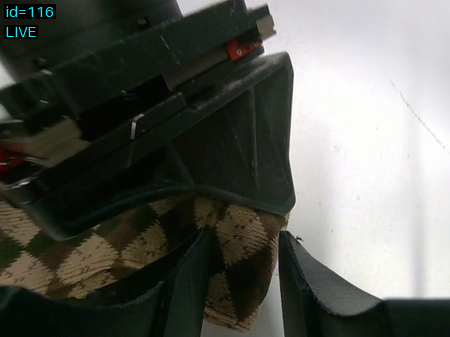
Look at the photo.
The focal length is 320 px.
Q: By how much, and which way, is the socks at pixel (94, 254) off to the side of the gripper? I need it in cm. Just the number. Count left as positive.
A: 6.6
